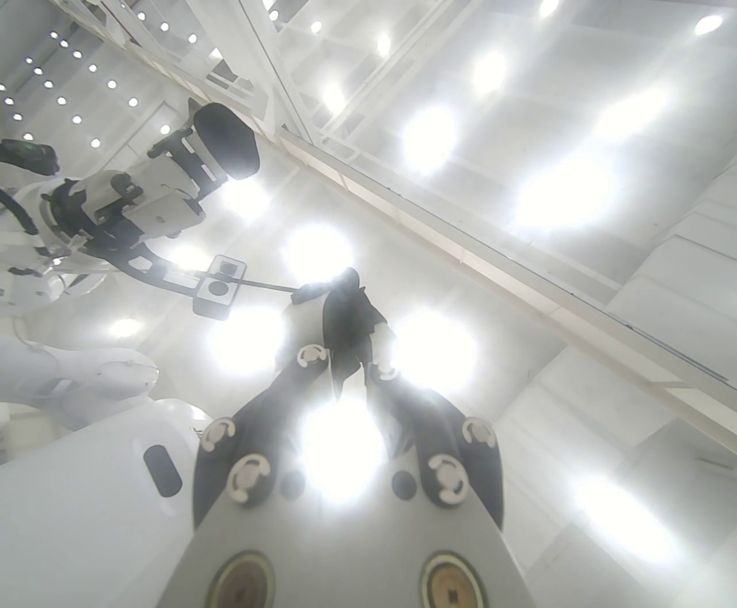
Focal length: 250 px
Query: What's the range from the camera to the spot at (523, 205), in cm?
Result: 370.8 centimeters
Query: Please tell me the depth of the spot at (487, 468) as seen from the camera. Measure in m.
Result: 0.074 meters
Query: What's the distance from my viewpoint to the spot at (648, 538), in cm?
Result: 300.6 centimeters
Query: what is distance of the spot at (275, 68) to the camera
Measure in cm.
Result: 442.3 centimeters
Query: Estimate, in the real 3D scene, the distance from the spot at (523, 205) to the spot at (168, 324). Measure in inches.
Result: 271.4 inches
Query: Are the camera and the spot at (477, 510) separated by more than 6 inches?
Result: No
